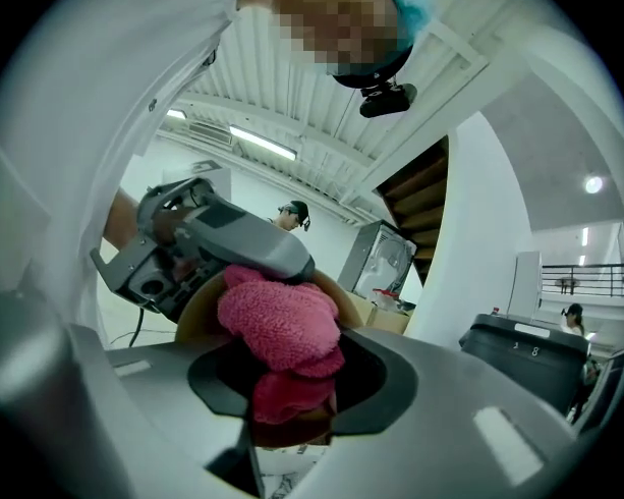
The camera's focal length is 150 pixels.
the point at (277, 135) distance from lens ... 2.24m
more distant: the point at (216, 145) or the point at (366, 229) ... the point at (216, 145)
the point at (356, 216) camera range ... 3.24m
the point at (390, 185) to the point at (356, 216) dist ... 1.19m
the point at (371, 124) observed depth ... 1.41m
